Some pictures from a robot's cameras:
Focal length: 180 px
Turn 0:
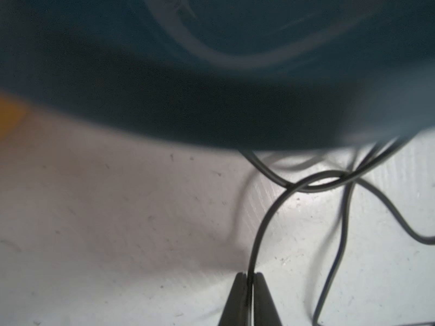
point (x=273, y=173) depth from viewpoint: 3 in
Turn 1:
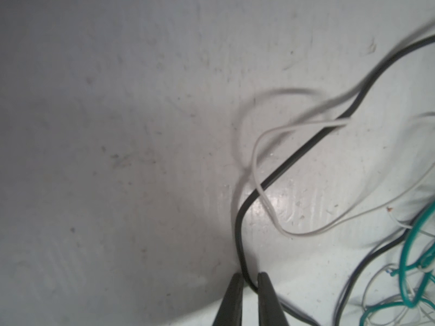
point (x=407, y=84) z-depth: 3 in
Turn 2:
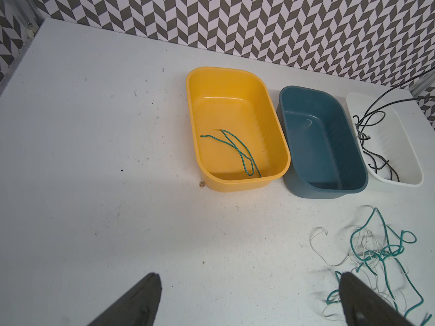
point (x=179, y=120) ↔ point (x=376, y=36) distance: 25 in
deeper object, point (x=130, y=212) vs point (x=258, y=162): point (x=258, y=162)
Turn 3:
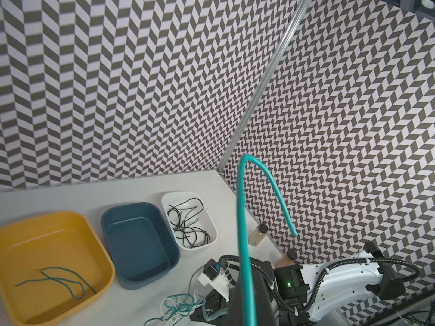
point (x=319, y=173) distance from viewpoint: 28 in
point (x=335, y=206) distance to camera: 26 in
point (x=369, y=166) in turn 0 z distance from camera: 3 in
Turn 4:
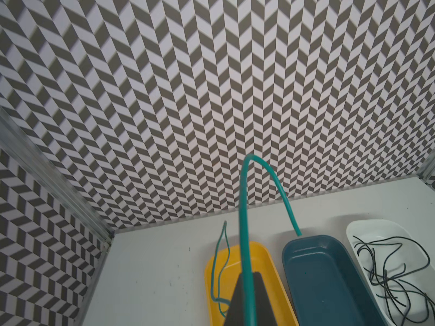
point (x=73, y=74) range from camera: 17 in
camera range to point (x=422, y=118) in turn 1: 4 in
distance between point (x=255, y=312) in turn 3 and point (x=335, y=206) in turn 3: 30 in
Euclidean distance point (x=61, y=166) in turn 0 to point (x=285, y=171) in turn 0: 4 in
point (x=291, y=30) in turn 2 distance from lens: 20 in
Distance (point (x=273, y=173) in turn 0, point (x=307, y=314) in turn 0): 4 in
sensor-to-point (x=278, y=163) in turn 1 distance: 3 in
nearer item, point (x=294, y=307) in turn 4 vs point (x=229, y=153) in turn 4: point (x=294, y=307) in turn 4
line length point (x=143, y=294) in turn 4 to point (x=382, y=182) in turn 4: 34 in
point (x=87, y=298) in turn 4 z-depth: 22 in
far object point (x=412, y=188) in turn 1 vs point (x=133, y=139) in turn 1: point (x=412, y=188) in turn 1
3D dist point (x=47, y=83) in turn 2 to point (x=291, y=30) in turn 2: 23 in
